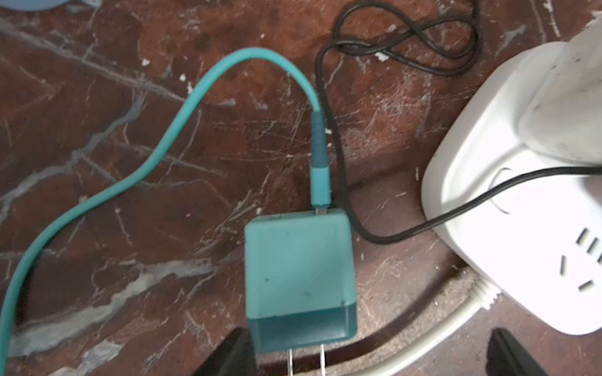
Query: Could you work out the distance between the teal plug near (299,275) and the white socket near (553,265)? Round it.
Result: about 0.10 metres
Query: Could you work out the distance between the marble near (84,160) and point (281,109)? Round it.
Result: about 0.08 metres
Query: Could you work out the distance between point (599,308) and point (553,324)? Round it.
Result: about 0.02 metres
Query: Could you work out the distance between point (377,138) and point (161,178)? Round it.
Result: about 0.09 metres
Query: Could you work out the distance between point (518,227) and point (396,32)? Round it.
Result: about 0.10 metres
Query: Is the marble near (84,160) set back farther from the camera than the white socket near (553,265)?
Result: yes
